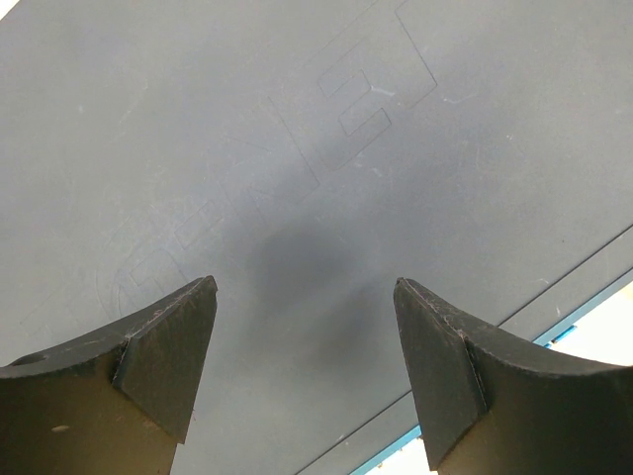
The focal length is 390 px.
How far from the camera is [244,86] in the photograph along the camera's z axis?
0.598 feet

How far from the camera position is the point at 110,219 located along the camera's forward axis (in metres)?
0.194

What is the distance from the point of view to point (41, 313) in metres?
0.203

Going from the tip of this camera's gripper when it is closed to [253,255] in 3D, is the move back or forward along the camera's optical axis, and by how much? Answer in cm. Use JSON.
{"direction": "forward", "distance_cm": 3.9}

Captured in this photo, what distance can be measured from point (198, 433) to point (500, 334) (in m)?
0.171

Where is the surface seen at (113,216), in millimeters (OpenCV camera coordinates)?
(-104, -14, 194)

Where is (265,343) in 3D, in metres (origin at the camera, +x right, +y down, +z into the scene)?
(-0.027, 0.050, 0.192)

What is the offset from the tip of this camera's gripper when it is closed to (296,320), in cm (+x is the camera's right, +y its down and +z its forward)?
(-0.5, 2.1, 4.0)

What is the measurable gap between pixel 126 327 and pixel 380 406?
0.135 meters

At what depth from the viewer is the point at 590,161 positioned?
169 mm

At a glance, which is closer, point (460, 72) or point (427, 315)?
point (427, 315)

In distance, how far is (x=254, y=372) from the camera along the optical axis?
19.4cm

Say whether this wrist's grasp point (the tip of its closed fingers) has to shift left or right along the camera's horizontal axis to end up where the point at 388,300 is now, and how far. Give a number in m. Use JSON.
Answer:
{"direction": "right", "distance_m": 0.039}

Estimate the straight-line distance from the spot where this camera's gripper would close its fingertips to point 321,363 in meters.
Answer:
0.059

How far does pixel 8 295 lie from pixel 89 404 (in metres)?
0.184

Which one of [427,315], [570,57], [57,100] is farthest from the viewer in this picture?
[57,100]

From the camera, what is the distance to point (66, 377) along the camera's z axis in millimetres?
63

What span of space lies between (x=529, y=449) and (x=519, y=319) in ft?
0.426

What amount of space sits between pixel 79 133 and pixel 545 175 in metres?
0.224

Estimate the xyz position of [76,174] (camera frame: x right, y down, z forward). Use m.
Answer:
(-0.123, -0.035, 0.194)

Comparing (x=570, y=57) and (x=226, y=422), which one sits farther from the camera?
(x=226, y=422)

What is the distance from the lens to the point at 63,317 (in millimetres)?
202

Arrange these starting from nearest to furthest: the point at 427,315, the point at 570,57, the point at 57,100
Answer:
1. the point at 427,315
2. the point at 570,57
3. the point at 57,100

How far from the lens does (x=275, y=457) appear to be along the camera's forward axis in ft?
0.644

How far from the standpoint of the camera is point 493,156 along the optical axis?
0.173 metres

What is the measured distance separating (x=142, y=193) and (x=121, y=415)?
135 mm

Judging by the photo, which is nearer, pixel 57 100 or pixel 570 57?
pixel 570 57
